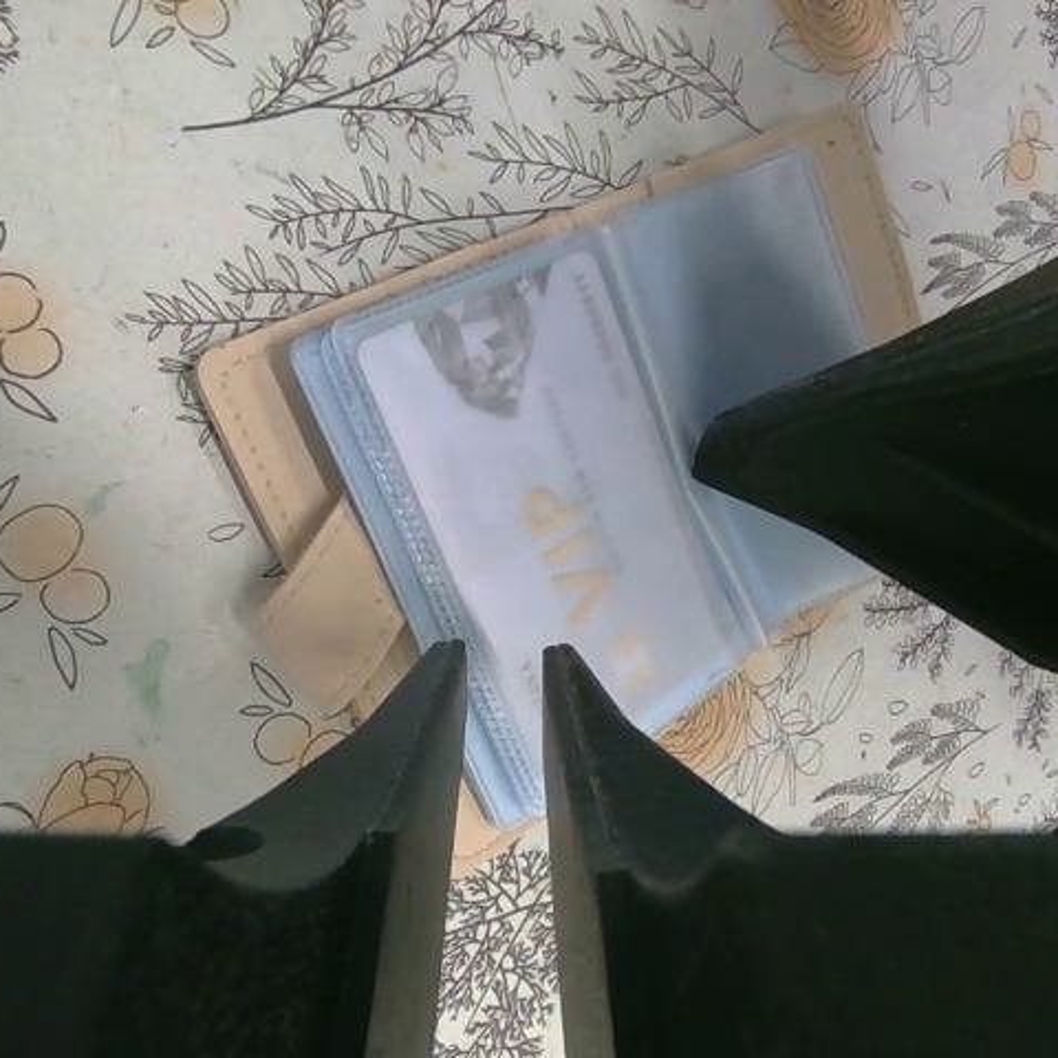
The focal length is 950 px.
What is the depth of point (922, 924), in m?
0.032
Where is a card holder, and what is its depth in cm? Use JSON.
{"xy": [452, 375], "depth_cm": 16.6}
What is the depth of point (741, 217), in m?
0.206
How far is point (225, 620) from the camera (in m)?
0.160
